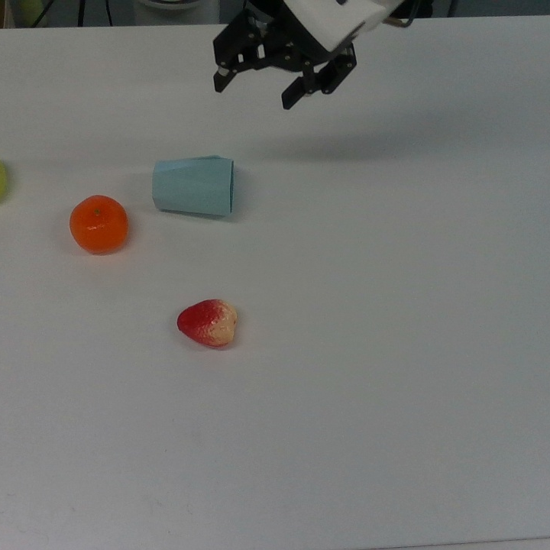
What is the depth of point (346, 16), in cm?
58.6
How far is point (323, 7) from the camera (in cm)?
58.0
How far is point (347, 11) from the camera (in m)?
0.587
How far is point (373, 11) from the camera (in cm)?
59.8
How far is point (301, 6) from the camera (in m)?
0.583
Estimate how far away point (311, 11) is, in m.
0.581
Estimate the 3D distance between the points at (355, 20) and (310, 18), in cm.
4.0
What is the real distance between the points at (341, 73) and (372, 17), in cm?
13.7
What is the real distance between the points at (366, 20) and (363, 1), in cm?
1.7
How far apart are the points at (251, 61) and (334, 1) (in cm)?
14.1
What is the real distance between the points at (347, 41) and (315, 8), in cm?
9.5
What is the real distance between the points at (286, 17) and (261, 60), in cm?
5.4
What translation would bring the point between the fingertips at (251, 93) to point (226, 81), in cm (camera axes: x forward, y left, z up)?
-4.3, 2.9, 0.2
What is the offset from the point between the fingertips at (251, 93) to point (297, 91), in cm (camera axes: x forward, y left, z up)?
-0.4, -5.2, 0.2
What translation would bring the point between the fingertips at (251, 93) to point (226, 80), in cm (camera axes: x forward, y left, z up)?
-4.5, 2.9, 0.2
